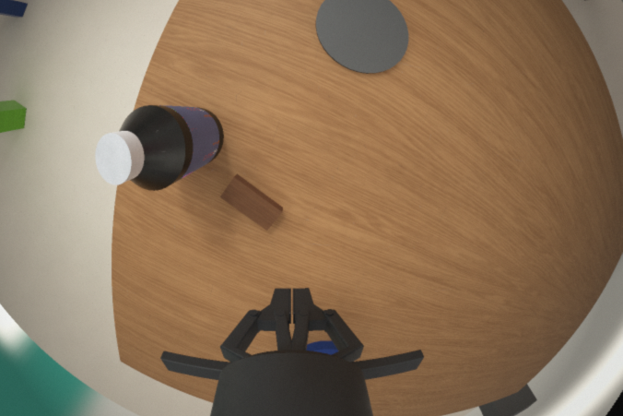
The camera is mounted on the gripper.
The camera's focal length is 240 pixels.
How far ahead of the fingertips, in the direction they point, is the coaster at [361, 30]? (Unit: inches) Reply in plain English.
I'd say 4.3 inches.

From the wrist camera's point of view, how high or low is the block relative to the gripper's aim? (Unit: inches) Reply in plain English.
It's 1.1 inches up.

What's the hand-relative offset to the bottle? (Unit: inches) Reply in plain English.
About 3.2 inches to the left, 3.8 inches up and 0.4 inches forward.

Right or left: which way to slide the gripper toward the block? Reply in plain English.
Pretty sure it's left.

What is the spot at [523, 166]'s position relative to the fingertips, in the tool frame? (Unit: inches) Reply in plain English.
Looks like 13.1 inches to the right, 2.9 inches up and 4.3 inches forward.

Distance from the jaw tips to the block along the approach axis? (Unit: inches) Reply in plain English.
3.9 inches ahead.

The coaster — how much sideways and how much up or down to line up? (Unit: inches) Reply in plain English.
Shift 2.7 inches to the right and 7.9 inches up.

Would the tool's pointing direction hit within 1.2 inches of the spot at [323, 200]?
No

